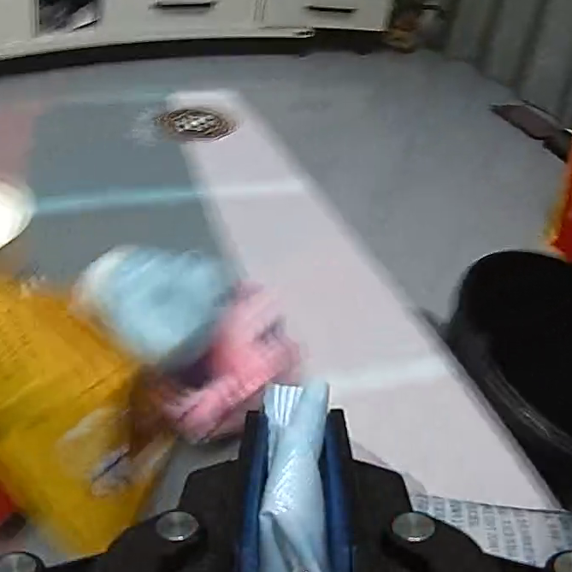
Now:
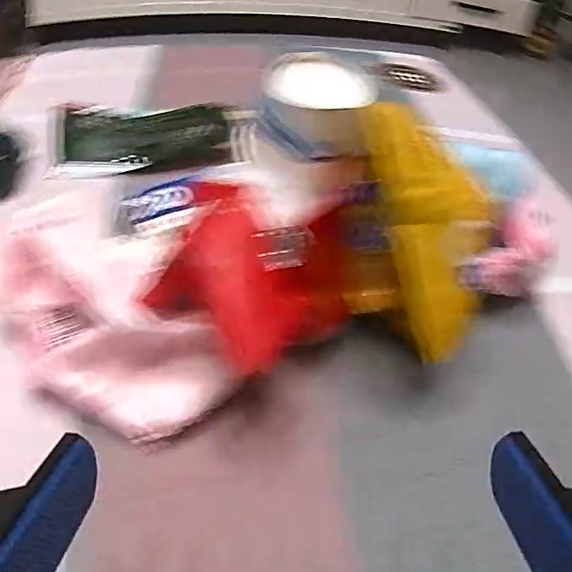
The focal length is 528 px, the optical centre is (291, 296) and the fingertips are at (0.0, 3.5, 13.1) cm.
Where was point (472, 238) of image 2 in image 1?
[104, 431]
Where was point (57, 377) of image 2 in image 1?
out of view
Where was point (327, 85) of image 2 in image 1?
out of view
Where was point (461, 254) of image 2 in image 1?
[92, 453]
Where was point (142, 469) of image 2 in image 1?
out of view
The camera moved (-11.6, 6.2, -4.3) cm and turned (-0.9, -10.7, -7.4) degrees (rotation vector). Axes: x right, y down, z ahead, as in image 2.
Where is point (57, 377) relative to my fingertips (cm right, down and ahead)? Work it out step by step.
Match in image 1: out of view, so can't triangulate
Estimated depth ≈ 22.0 cm
Right of the camera ≈ -10.6 cm
Down from the camera ≈ 3.7 cm
Offset = (right, down, depth) - fingertips = (-10.6, 3.7, 22.0) - (0.0, 3.5, 13.1) = (-10.6, 0.2, 8.9) cm
Between the fingers? no
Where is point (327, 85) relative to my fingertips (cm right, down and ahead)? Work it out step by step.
Match in image 1: out of view, so can't triangulate
Estimated depth ≈ 27.4 cm
Right of the camera ≈ 2.0 cm
Down from the camera ≈ -11.6 cm
Offset = (right, down, depth) - fingertips = (2.0, -11.6, 27.4) - (0.0, 3.5, 13.1) = (2.0, -15.1, 14.3) cm
Between the fingers? no
